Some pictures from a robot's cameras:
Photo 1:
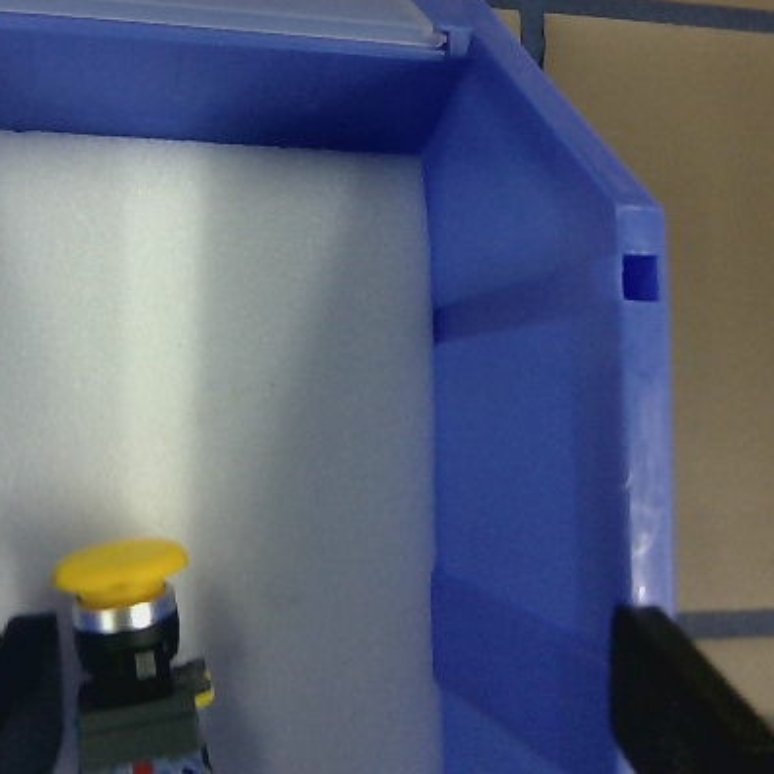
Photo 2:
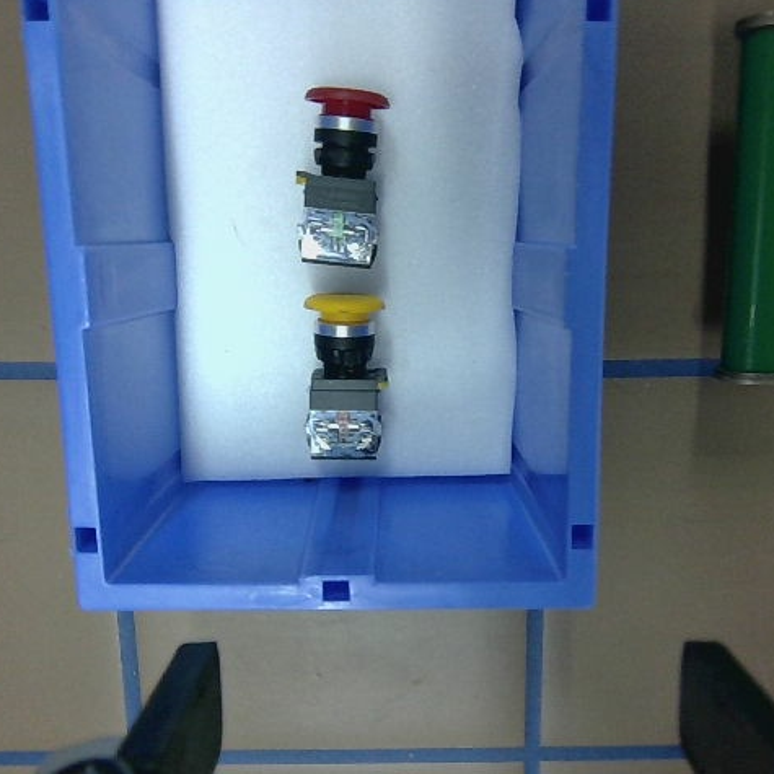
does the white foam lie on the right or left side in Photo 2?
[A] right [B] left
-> B
